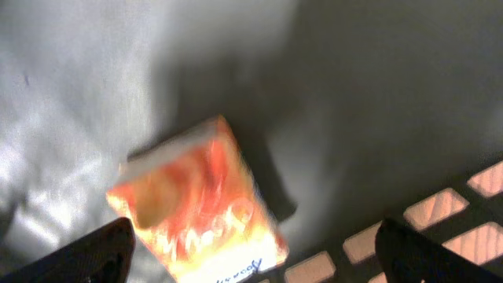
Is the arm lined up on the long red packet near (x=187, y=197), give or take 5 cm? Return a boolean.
true
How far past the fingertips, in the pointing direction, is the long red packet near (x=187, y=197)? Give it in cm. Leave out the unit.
0.6
